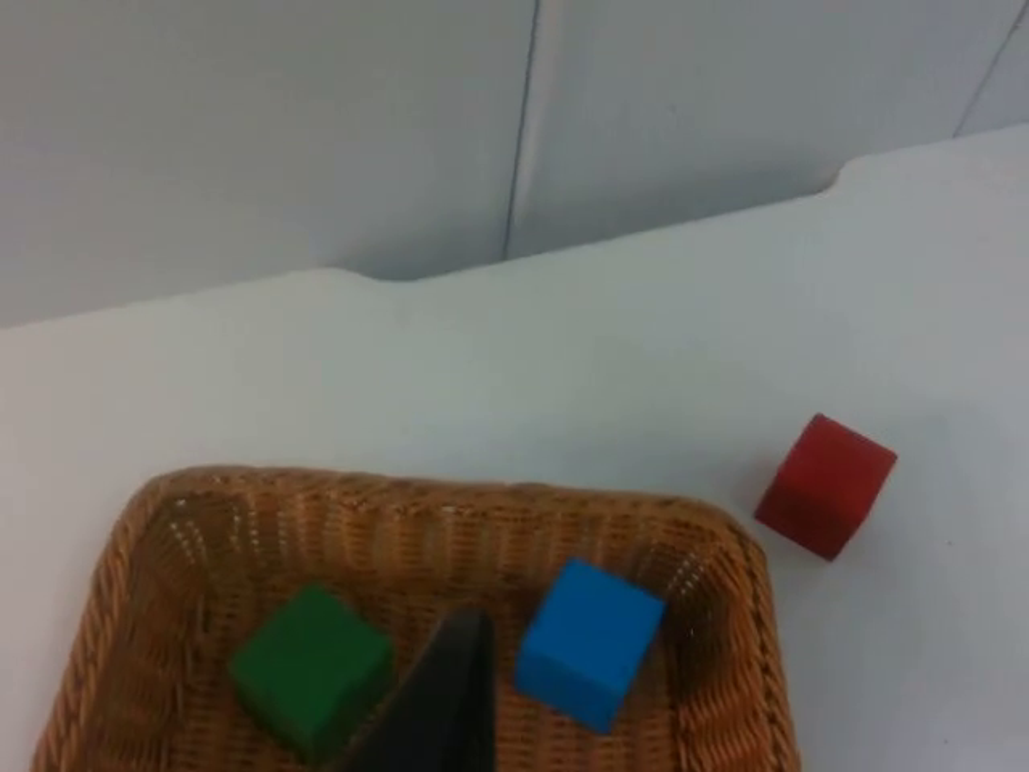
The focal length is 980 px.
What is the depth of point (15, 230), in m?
0.53
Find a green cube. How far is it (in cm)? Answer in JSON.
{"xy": [309, 669], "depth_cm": 40.4}
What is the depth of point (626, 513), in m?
0.47
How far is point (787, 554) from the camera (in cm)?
54.1
